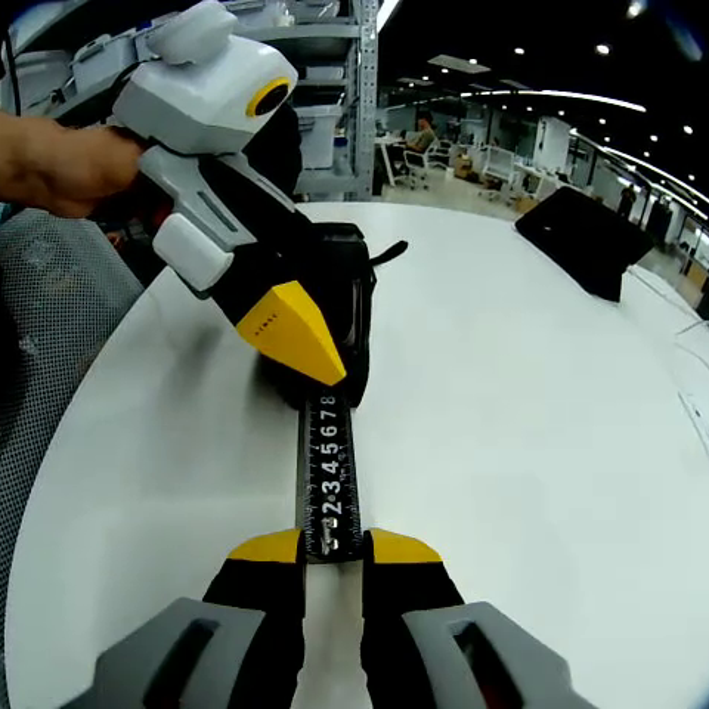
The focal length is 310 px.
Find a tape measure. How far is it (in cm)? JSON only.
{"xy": [330, 523], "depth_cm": 11.2}
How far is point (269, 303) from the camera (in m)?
0.118
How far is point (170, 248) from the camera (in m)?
0.102
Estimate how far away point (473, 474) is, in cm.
14.9
